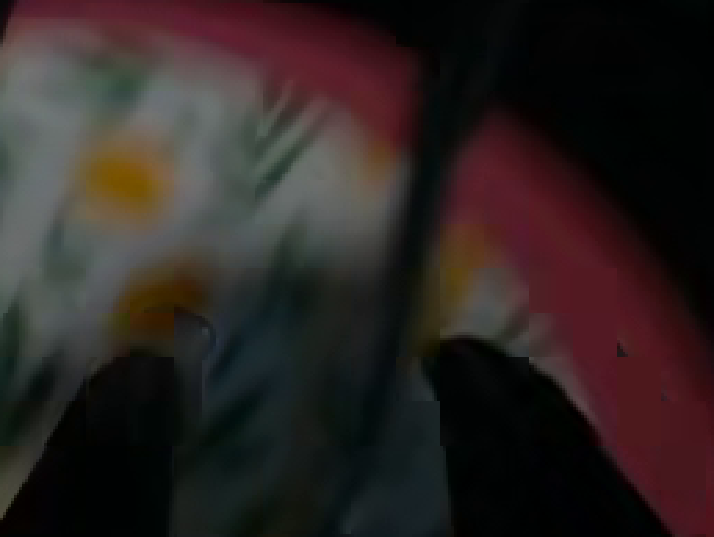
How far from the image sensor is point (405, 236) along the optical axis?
0.147 meters

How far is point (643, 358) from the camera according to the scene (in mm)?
135

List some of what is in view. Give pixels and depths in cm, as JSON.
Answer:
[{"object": "thin dark utensil handle", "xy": [408, 228], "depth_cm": 14.7}]

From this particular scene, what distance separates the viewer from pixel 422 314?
0.467ft

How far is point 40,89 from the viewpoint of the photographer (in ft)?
0.538

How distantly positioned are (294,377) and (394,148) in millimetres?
34

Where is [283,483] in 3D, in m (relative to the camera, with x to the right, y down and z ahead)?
(-0.008, 0.025, 0.134)

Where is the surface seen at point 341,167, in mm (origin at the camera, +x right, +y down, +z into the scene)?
(-2, -14, 153)

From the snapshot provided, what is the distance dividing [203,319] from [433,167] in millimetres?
36

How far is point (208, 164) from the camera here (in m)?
0.156

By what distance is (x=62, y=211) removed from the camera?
0.157 metres

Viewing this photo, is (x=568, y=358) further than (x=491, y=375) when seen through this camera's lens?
Yes

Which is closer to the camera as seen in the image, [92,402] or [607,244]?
[92,402]

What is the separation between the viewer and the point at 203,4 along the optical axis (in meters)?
0.166

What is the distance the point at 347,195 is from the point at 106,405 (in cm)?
6.6

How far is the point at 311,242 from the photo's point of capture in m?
0.149
